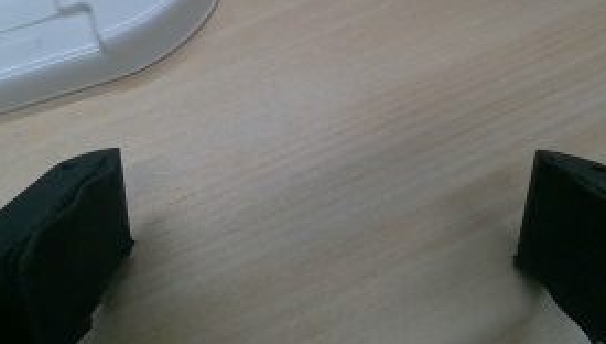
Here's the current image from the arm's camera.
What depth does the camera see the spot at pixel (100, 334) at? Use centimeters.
9.8 cm
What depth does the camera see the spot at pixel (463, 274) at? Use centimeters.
10.7 cm
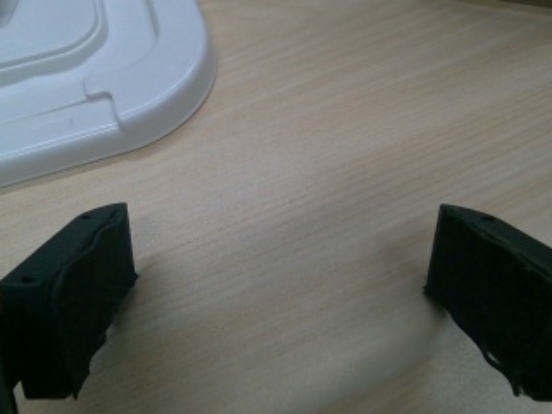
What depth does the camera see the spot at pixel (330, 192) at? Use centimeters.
12.2 cm
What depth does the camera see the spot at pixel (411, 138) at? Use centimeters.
13.3 cm
